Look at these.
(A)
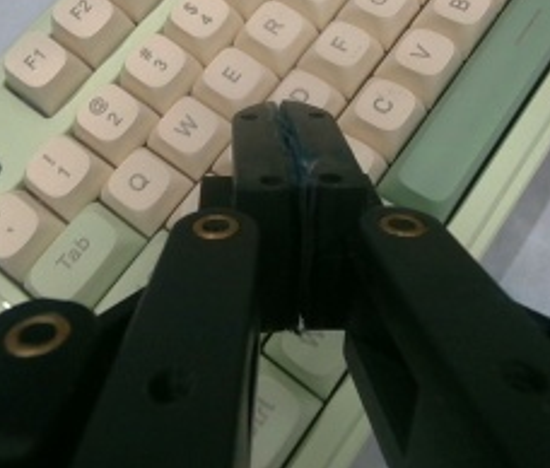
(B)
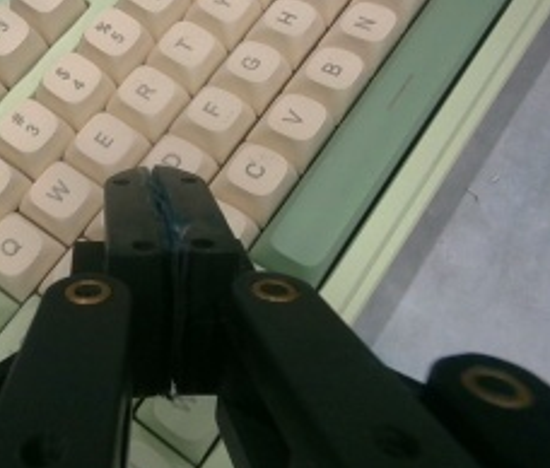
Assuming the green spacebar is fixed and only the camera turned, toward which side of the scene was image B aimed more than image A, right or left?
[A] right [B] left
[A] right
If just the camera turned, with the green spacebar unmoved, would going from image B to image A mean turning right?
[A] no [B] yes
[A] no
